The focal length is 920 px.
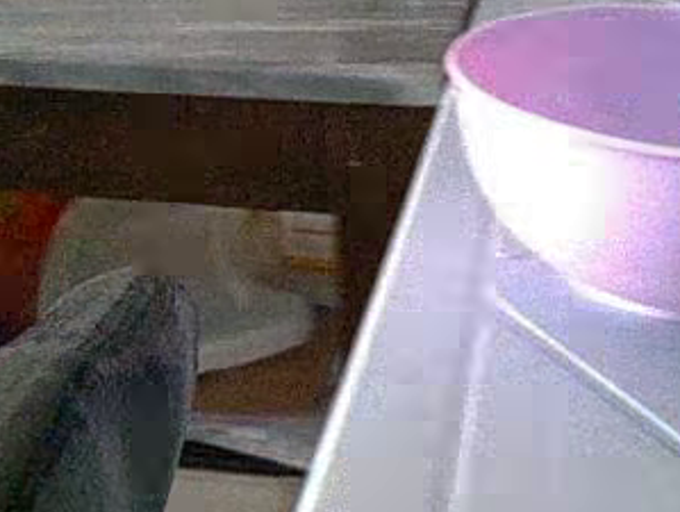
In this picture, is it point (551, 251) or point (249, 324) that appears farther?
point (249, 324)

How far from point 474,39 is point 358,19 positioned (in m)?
0.27

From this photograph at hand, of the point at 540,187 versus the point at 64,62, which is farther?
the point at 64,62

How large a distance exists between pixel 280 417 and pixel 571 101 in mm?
659

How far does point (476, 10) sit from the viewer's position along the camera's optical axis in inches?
22.00

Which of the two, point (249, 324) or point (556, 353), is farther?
point (249, 324)

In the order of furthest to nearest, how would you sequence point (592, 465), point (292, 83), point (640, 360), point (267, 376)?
1. point (267, 376)
2. point (292, 83)
3. point (640, 360)
4. point (592, 465)

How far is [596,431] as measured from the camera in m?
0.21

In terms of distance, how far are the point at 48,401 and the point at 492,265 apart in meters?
0.22

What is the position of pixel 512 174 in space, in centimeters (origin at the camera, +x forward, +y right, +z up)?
(23.2, 4.4, 2.1)

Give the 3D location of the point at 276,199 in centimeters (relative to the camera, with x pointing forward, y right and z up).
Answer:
(52.7, -3.5, 3.2)

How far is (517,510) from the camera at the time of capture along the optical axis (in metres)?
0.18

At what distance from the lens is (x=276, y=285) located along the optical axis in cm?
102.5

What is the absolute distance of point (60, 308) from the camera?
0.296 feet

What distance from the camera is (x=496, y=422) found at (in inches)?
8.32

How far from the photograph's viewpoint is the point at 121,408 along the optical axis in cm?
8.0

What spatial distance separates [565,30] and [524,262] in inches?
3.12

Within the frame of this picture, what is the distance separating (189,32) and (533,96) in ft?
0.93

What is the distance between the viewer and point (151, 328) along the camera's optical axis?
89 mm

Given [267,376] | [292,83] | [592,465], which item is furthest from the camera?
[267,376]

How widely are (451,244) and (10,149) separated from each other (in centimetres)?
33.4

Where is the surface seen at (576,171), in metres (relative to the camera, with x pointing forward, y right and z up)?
(0.209, 0.054, 0.019)

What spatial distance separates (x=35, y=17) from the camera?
54.7 centimetres
